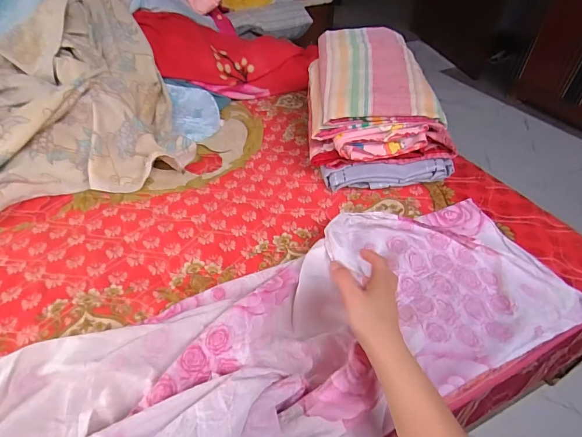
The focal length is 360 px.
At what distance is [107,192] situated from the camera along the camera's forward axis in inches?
32.30

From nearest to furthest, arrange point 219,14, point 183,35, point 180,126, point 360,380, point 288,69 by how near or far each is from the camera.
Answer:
1. point 360,380
2. point 180,126
3. point 183,35
4. point 288,69
5. point 219,14

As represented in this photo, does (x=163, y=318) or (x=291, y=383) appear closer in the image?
(x=291, y=383)

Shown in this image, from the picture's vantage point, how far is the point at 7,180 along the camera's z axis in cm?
77.9

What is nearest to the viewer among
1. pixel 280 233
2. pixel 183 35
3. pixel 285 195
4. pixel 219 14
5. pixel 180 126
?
pixel 280 233

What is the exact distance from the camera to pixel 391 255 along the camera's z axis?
621 millimetres

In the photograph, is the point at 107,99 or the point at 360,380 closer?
the point at 360,380

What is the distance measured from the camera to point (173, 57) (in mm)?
1152

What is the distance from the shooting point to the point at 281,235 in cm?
72.1

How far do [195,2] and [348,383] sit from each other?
1442 millimetres

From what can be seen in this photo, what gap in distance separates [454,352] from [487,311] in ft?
0.351

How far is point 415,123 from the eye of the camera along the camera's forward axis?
0.754m

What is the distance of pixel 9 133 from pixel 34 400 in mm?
615

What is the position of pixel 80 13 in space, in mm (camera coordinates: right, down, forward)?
(-546, -531, 923)

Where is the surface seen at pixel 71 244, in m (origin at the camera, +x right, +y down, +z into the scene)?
(-0.430, 0.051, 0.697)

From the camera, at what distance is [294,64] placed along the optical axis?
1.349 metres

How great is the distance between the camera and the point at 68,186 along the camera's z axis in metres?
0.832

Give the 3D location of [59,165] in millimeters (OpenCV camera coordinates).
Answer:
(-541, -124, 831)

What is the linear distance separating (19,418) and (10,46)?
87.2cm

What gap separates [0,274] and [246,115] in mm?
758

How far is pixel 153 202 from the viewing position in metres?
0.805

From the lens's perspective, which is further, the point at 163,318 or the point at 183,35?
the point at 183,35

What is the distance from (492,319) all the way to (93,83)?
951 mm
